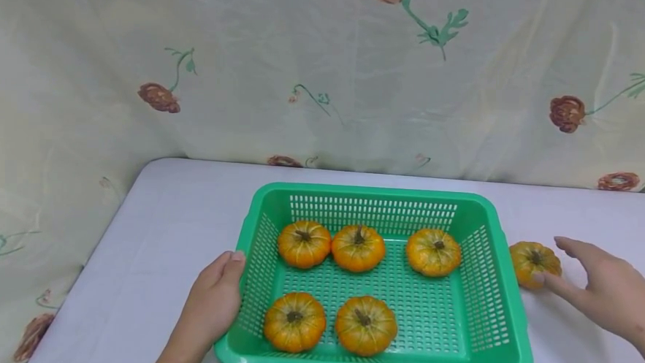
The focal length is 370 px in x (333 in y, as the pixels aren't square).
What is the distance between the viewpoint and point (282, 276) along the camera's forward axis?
1.858 ft

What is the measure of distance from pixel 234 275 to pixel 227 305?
1.64 inches

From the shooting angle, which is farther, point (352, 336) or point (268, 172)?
point (268, 172)

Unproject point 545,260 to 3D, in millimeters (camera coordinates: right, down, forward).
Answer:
(323, 128, 528)

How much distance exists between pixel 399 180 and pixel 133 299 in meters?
0.477

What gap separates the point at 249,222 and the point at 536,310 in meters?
0.426

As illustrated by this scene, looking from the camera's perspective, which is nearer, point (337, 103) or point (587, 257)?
point (587, 257)

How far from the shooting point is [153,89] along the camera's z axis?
55.3 cm

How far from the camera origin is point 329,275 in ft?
1.862

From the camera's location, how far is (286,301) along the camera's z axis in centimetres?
49.9

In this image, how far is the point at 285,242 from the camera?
55.5cm

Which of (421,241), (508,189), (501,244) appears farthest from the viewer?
(508,189)

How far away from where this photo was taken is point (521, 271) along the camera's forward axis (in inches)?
20.37

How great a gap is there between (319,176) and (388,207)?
5.85 inches

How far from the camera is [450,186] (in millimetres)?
677

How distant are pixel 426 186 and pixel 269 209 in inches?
11.95

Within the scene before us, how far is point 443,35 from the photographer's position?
0.429m

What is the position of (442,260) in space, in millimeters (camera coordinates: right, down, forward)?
(169, 123, 525)

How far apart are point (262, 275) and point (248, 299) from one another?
49 millimetres

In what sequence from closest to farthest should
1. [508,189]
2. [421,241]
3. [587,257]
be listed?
[587,257] → [421,241] → [508,189]

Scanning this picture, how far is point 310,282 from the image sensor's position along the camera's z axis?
56.3 centimetres

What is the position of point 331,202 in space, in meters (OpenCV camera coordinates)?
(0.016, 0.039, 0.623)
